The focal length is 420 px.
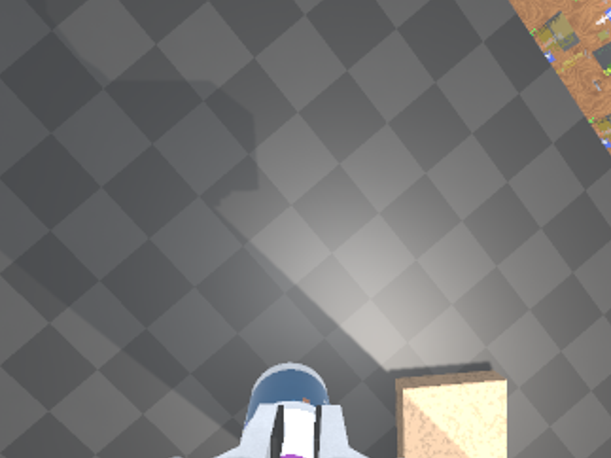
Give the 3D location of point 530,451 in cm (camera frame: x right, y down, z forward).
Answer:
(18.5, 18.2, 31.5)

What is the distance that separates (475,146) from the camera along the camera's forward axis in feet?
1.027

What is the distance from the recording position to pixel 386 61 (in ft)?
1.020

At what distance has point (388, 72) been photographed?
31.1cm

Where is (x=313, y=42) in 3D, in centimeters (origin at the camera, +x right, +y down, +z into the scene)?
(0.7, -12.5, 30.9)

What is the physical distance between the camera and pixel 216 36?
0.307 metres

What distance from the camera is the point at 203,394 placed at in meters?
0.307

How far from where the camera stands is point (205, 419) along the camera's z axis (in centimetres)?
30.7

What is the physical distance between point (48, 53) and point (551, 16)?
67.6 centimetres

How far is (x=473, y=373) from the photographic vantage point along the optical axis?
0.308 m

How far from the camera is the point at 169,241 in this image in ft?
1.004

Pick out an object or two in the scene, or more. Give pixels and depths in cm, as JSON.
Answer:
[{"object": "bottle", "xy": [297, 449], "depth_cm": 20.8}, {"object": "box", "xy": [453, 421], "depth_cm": 29.0}]
